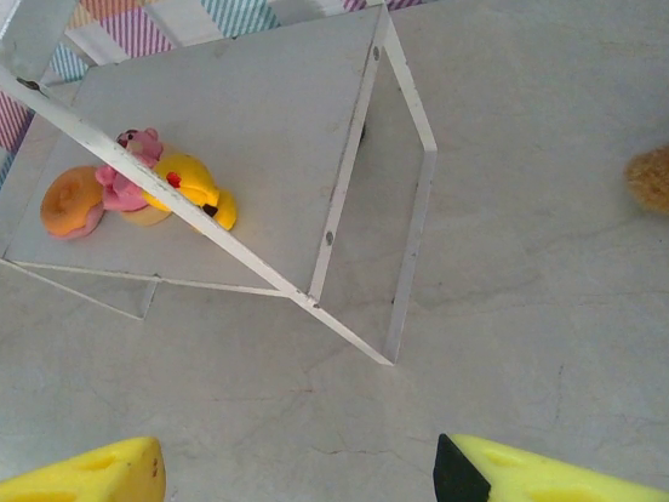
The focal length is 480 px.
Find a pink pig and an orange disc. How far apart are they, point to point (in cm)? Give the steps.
Pink pig: pixel (123, 197), depth: about 30.4 cm
Orange disc: pixel (74, 193), depth: about 34.7 cm
Difference in the image plane: about 5.2 cm
Depth difference = 34.7 - 30.4 = 4.3 cm
Distance = sqrt(difference in the image plane^2 + depth difference^2) = sqrt(5.2^2 + 4.3^2) = 6.7 cm
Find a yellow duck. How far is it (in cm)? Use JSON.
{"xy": [182, 170], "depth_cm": 25.5}
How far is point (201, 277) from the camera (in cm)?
28.7
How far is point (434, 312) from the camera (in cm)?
38.2
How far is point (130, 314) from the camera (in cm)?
52.4
